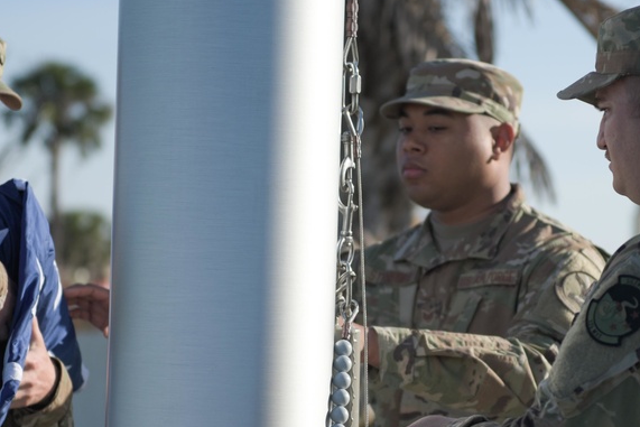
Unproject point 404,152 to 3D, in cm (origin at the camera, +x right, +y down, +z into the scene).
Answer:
(26, -19, 369)

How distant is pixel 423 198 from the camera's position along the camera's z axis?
12.1 feet

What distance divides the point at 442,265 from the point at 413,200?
0.25 meters

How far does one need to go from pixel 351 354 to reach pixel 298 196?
360 millimetres

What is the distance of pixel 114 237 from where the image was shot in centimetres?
183

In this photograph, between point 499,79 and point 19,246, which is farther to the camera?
point 499,79

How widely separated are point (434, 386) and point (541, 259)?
2.21 feet

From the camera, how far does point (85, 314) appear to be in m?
3.27

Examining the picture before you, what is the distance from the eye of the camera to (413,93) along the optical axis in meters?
3.76

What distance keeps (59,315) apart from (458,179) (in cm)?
136

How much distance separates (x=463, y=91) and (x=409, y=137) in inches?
8.9

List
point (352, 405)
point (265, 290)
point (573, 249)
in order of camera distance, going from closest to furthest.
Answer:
point (265, 290) < point (352, 405) < point (573, 249)

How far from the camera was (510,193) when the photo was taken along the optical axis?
3746 millimetres

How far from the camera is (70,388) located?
293cm

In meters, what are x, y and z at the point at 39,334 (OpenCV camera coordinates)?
(-0.67, 0.29, 2.76)

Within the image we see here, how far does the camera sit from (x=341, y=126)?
6.27 ft

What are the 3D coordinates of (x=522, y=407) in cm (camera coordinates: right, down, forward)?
(54, 51, 308)

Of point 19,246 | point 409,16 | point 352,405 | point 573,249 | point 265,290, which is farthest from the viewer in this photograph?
point 409,16

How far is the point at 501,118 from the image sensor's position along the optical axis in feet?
12.2

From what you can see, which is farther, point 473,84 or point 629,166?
point 473,84

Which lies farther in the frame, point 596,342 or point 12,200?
point 12,200

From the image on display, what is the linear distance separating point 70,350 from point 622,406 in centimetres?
164

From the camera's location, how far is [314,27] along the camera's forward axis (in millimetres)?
1766
